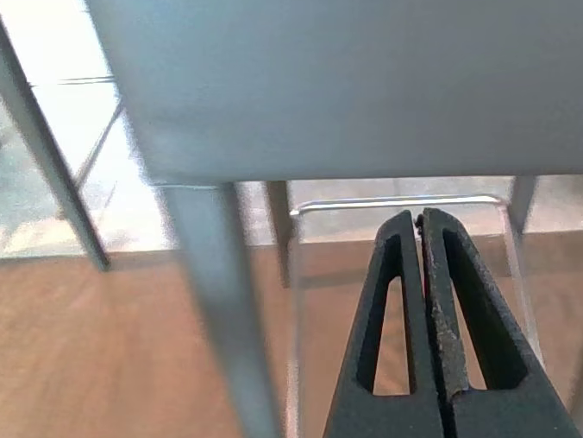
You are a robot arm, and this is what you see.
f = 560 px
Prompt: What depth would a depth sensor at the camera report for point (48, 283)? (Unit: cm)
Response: ~108.1 cm.

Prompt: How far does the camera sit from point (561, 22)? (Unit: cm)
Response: ~26.5 cm.

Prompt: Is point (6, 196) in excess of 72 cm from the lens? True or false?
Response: True.

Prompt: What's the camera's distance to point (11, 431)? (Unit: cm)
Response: ~86.2 cm.

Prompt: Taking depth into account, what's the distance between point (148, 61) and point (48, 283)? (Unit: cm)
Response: ~88.3 cm.

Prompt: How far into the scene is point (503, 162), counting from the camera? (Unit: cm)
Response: ~32.4 cm.

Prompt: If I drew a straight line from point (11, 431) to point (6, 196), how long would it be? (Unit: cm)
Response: ~59.7 cm.

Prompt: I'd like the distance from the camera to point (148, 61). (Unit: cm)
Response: ~30.3 cm.

